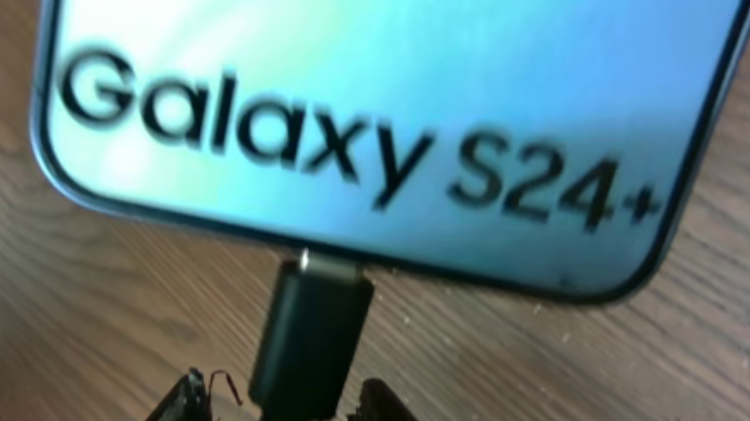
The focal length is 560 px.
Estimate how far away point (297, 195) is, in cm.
5.9
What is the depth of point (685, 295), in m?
0.177
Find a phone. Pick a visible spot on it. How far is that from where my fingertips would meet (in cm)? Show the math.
Where the fingertips would meet: at (293, 405), depth ≈ 9.5 cm
Phone: at (399, 81), depth ≈ 5.7 cm
Forward = object depth - fingertip depth = 5.7 - 9.5 = -3.8 cm
Right of the fingertips ≈ 1.1 cm
Down from the fingertips ≈ -4.7 cm
Straight-line distance = sqrt(forward^2 + right^2 + down^2) = sqrt((-3.8)^2 + 1.1^2 + (-4.7)^2) = 6.1 cm
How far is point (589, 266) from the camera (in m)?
0.061
